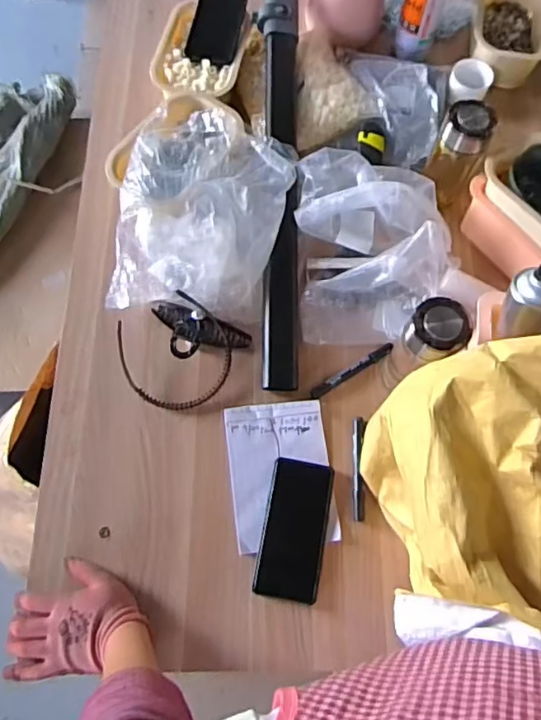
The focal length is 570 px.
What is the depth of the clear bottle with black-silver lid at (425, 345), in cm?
69.6
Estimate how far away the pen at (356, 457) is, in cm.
72.3
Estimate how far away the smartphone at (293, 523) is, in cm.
70.2
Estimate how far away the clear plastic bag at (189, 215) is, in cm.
80.2
